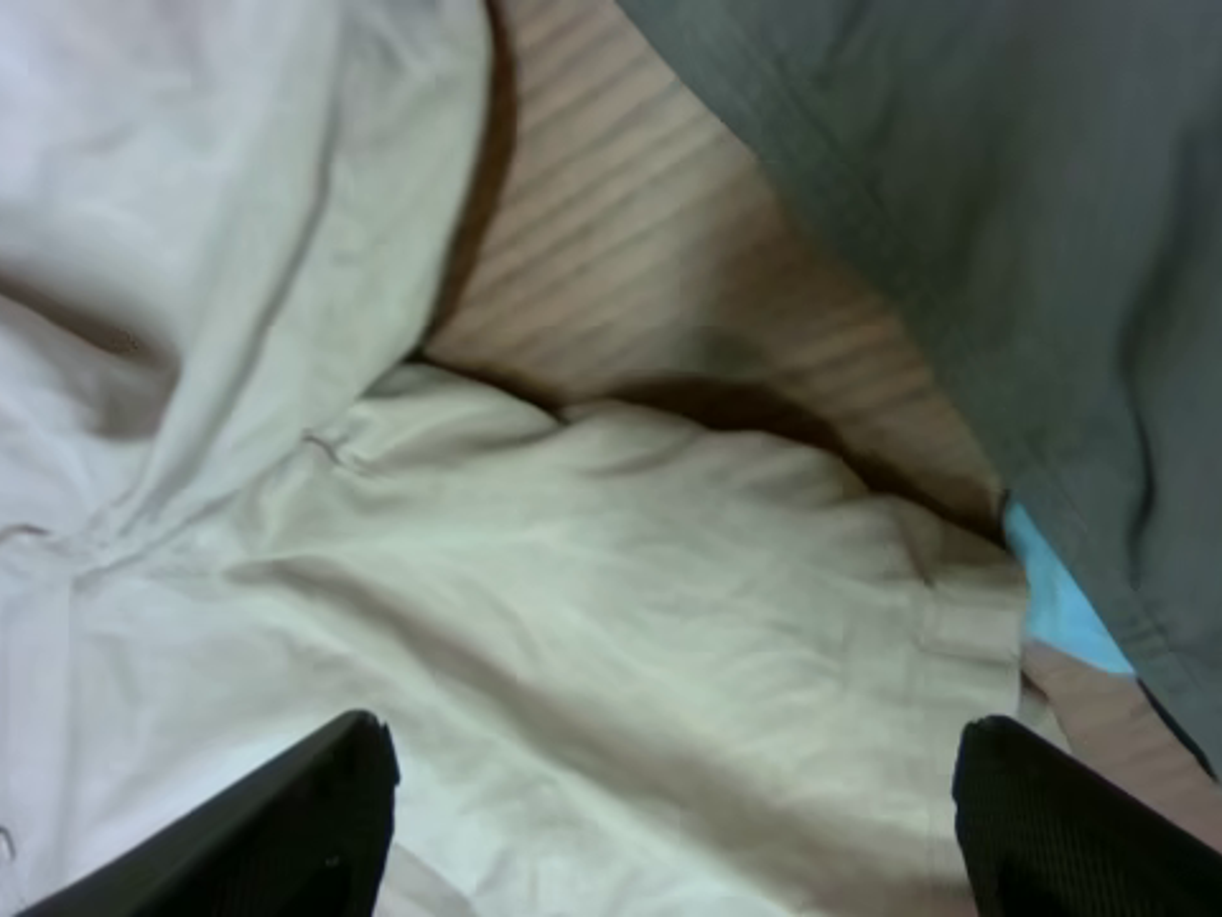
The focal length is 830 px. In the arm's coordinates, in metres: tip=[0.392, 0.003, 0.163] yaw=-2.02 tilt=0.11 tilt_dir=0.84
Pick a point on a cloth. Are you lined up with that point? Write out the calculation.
Cloth: pixel (230, 533)
Where the gripper would land: (734, 354)
Offset right in the picture ≈ -0.180 m
Offset up in the picture ≈ -0.073 m
Picture right, in the arm's axes = (cos(yaw), sin(yaw)) = (cos(-2.02), sin(-2.02)) = (-0.434, -0.901)
Picture up, in the arm's axes = (-sin(yaw), cos(yaw)) = (0.901, -0.434)
Move = offset right · picture right + offset up · picture up = -0.180 · (-0.434, -0.901) + (-0.073) · (0.901, -0.434) = (0.012, 0.194) m
New position = tip + move = (0.392, 0.003) + (0.012, 0.194) = (0.404, 0.197) m
Distance to move = √(0.012² + 0.194²) = 0.194 m
Lined up (within 0.02 m)? 0.194 ≥ 0.02, so no
